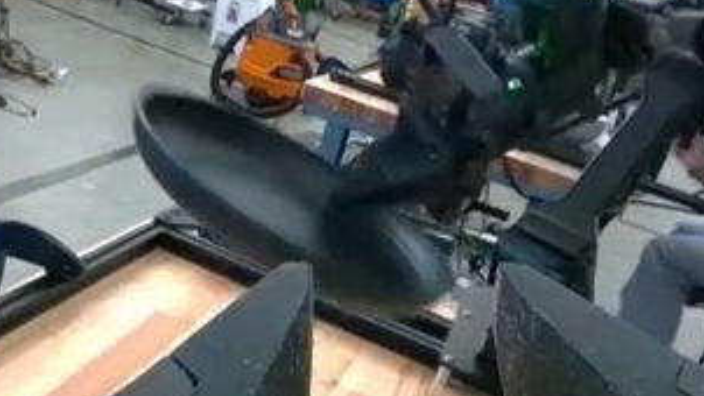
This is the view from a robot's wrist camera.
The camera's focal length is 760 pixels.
> What's the z-distance of pixel x=187, y=331 from the camera?
Roughly 63.9 cm from the viewpoint.
> Check which of pixel x=343, y=129 and pixel x=385, y=331 is farther from the camera.
Pixel x=343, y=129 sits farther back.
> If I'm looking through this camera, how far away is pixel x=537, y=243?
I'd estimate 65.0 cm.
> Does pixel x=313, y=189 or pixel x=248, y=324 sit farther from the camera?
Pixel x=313, y=189 is deeper.
> Pixel x=57, y=366 is how far from the camera?
The depth is 55.1 cm.
> how far apart pixel x=343, y=129 and pixel x=537, y=243
I get 112.0 cm.
> In three-dimensional space, how far apart are pixel x=187, y=331 and pixel x=385, y=331?
That's roughly 18.8 cm.
